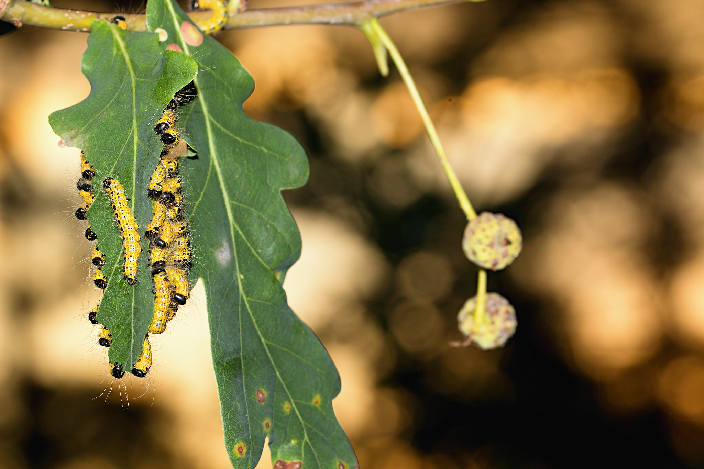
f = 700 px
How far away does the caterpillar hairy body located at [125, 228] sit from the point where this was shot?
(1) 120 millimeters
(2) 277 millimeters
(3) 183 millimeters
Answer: 3
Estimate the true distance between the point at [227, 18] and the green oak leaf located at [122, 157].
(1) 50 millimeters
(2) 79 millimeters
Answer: 2
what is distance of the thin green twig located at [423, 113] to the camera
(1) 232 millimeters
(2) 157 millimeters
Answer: 1
